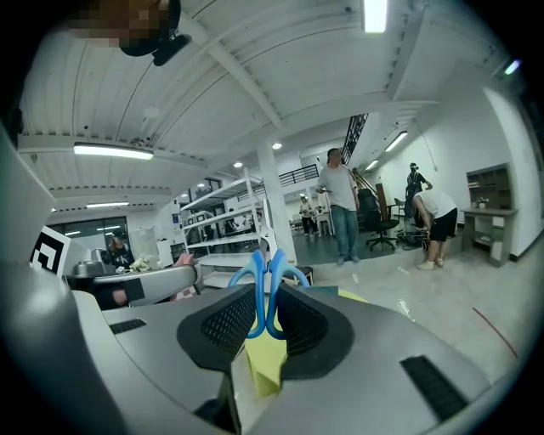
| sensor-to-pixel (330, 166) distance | 173 cm |
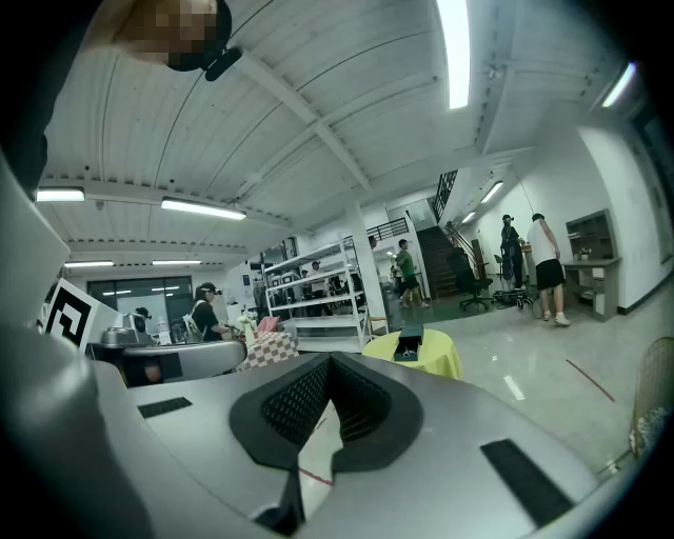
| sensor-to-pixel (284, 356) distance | 157 cm |
